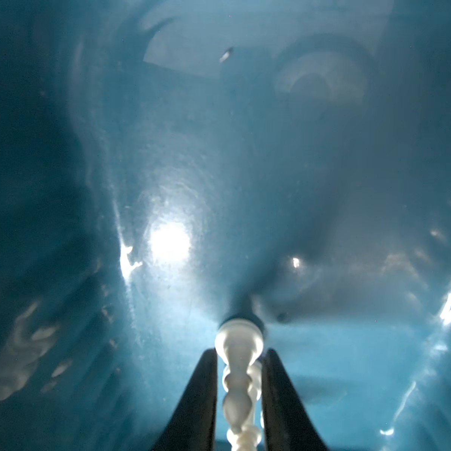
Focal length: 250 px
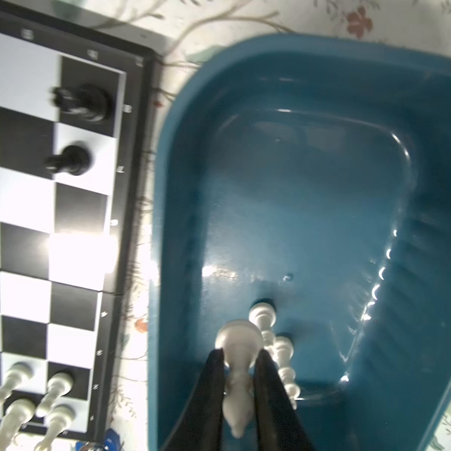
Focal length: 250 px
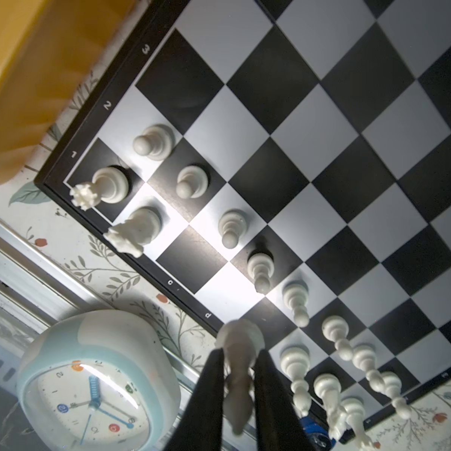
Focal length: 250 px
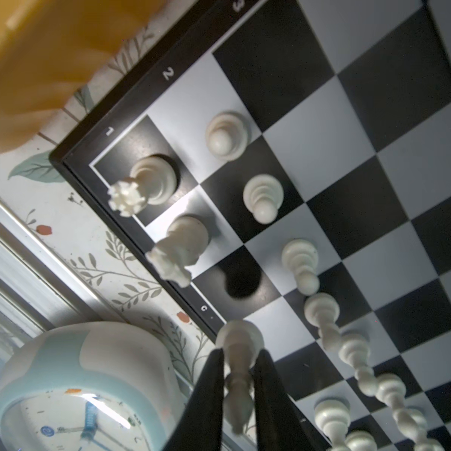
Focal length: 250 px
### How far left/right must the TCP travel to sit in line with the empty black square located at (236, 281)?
0.001 metres to the left.

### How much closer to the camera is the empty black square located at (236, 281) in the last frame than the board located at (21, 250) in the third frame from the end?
0.039 metres.

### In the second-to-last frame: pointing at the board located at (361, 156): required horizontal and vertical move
0.064 metres to the right, 0.056 metres up.

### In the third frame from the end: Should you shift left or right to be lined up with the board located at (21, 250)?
Left.

